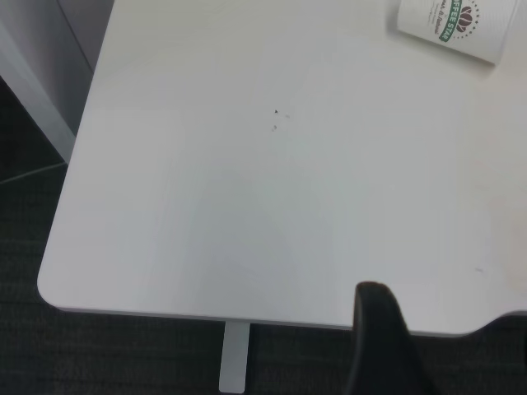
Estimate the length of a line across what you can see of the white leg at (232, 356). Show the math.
Physical span: about 5.7 cm
Opposite edges: (222, 356), (246, 358)
Span in the image = sqrt((246 - 222)^2 + (358 - 356)^2) = 24 px
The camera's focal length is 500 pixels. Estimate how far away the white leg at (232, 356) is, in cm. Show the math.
Depth = focal length * physical span / span in the image = 500 * 5.7 / 24 = 118.8 cm
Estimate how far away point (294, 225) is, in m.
0.499
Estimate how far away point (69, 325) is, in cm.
122.7
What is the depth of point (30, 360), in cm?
119.6
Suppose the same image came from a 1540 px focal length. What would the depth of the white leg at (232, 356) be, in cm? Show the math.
Depth = focal length * physical span / span in the image = 1540 * 5.7 / 24 = 365.8 cm
